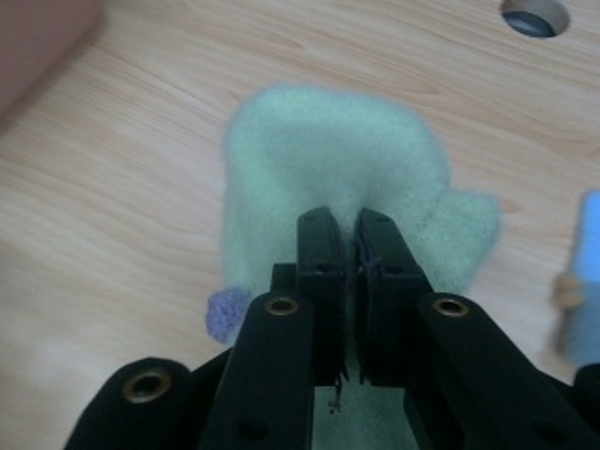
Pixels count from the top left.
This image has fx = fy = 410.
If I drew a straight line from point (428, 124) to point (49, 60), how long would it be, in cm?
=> 24.7 cm
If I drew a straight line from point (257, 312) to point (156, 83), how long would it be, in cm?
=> 24.5 cm
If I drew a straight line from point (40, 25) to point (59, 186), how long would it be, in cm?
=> 10.0 cm
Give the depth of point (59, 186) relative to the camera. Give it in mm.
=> 238 mm
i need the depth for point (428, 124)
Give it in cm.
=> 25.6 cm
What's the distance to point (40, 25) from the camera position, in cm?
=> 24.6 cm
